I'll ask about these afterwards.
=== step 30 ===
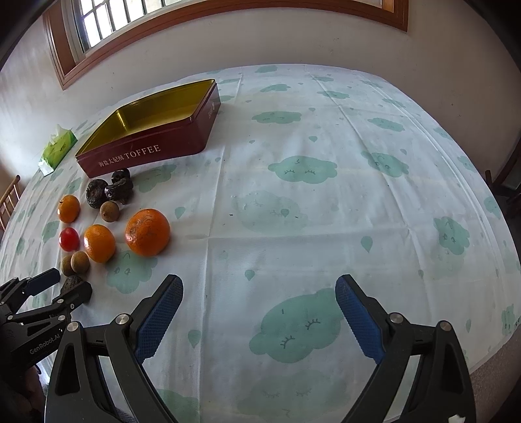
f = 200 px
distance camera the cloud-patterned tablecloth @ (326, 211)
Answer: 171 millimeters
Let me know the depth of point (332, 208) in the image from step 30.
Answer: 173 millimeters
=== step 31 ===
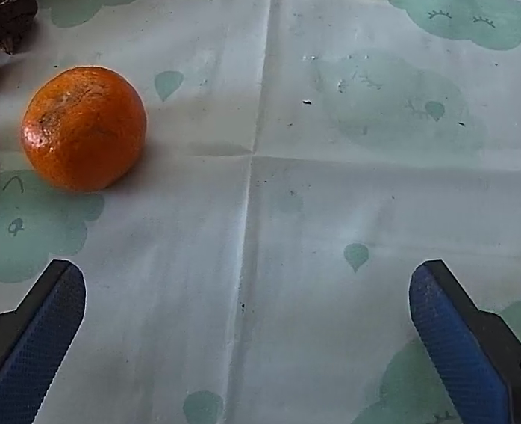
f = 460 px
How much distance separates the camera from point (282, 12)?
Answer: 178 millimeters
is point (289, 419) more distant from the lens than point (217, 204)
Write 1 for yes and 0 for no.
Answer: 0
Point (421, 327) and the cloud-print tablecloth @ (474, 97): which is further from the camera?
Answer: The cloud-print tablecloth @ (474, 97)
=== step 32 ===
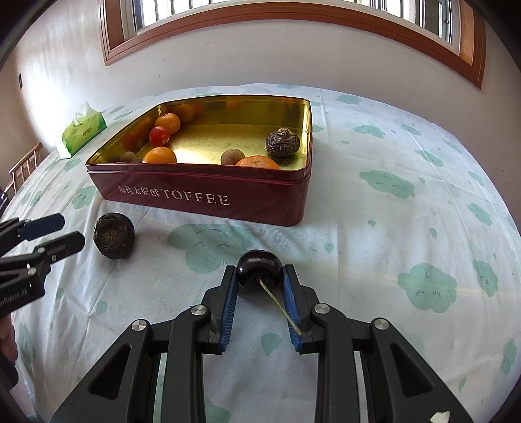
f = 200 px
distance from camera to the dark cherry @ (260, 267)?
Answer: 111 millimeters
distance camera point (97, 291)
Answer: 117 millimeters
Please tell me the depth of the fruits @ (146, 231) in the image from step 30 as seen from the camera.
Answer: 141 millimeters
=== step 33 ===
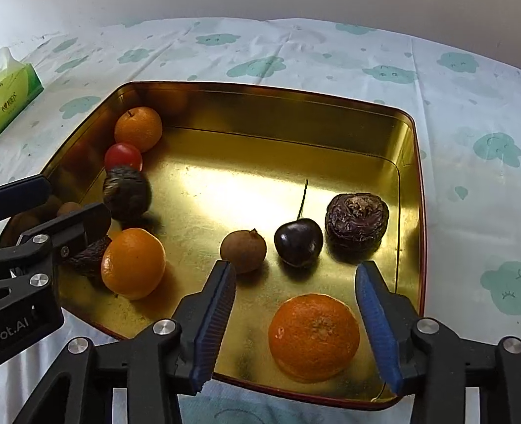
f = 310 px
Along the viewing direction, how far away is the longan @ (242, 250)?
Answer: 162 millimeters
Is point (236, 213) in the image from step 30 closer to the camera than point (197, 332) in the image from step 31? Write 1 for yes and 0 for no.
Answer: 0
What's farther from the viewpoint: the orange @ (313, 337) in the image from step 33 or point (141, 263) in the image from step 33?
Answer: Point (141, 263) in the image from step 33
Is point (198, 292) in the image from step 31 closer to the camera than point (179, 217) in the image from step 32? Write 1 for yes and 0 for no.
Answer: 1
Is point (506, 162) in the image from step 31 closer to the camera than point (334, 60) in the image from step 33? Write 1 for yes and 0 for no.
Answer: 1
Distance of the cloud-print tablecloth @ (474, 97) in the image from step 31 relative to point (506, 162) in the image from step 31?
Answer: 29 millimeters
